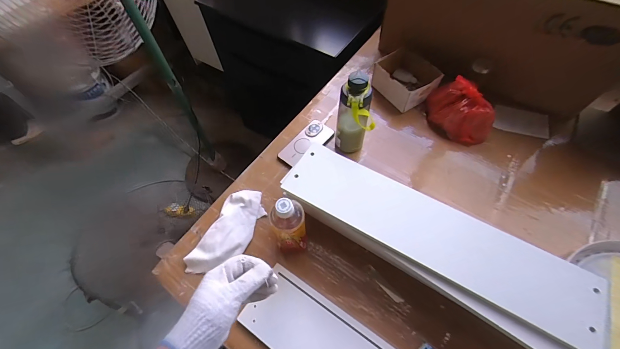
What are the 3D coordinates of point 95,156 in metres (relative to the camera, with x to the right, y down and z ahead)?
(-1.540, -0.127, 1.988)

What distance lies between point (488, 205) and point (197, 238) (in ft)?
2.355

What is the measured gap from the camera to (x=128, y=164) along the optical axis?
7.107 ft

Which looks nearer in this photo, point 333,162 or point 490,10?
point 333,162

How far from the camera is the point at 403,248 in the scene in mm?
618

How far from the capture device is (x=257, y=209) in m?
0.670

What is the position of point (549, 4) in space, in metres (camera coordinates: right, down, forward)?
(0.545, -0.387, 0.630)

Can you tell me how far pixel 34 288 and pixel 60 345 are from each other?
23.67 inches

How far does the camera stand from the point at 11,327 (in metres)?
1.627

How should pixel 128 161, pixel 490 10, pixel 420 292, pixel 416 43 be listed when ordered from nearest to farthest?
pixel 420 292
pixel 490 10
pixel 416 43
pixel 128 161

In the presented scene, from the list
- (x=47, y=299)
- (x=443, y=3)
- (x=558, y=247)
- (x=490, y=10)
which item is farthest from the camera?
(x=47, y=299)

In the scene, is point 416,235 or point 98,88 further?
point 98,88

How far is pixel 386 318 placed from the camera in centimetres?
55.6

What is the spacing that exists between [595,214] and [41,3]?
2.412 meters

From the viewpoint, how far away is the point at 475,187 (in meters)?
0.712

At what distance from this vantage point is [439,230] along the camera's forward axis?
0.570m

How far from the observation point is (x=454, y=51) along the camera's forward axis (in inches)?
33.13

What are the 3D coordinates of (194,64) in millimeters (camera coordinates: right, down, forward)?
(-874, -833, 2100)

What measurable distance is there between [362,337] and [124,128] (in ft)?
7.434

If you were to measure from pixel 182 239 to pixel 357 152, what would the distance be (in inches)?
19.49

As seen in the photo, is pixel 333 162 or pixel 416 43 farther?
pixel 416 43

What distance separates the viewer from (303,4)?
5.799 feet

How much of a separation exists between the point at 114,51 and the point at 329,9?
1239mm
